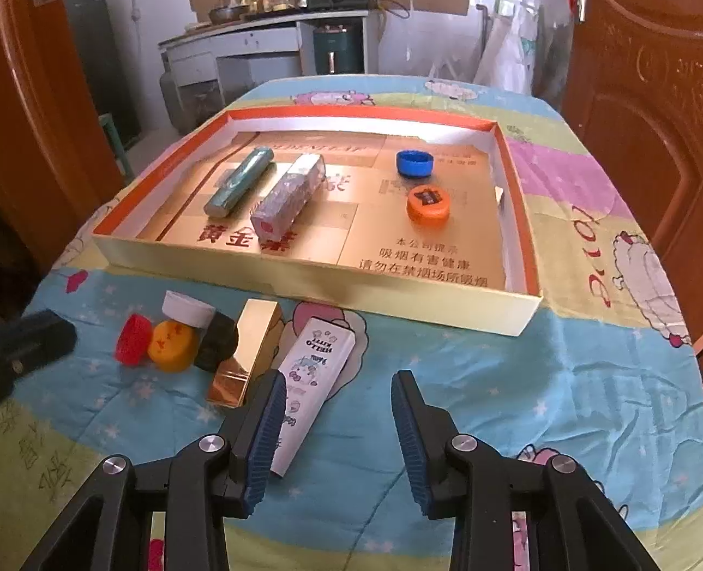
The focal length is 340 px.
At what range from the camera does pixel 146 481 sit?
0.061m

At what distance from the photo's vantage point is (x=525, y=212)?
18.6 centimetres

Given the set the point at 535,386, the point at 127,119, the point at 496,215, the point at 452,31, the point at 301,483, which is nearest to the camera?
the point at 301,483

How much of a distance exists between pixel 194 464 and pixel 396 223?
0.193 m

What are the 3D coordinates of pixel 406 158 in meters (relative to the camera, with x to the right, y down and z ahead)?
(0.047, -0.106, 0.267)

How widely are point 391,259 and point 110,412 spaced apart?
192 millimetres

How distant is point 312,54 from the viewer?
4.764 ft

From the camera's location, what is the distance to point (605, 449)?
11.9 centimetres

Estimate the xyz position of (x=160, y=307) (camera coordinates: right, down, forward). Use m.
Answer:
(-0.122, 0.014, 0.190)

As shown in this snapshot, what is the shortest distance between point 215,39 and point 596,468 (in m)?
2.033

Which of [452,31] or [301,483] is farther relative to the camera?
[452,31]

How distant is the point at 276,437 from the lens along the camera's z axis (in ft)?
0.311

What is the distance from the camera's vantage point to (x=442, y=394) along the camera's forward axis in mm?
148

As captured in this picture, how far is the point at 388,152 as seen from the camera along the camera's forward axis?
296mm

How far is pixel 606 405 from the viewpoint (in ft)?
0.439

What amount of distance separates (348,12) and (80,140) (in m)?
1.463

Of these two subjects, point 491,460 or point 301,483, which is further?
point 301,483
